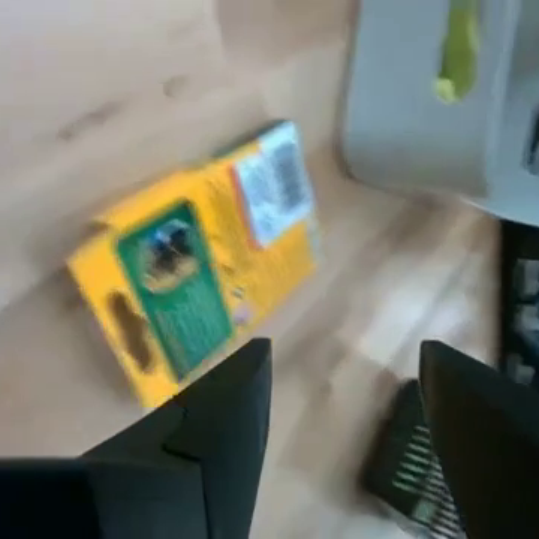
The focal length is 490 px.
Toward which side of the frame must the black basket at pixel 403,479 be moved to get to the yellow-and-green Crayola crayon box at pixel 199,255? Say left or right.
left
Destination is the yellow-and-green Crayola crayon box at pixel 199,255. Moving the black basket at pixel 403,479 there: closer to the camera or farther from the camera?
closer
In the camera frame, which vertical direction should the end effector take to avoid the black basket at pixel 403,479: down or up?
up
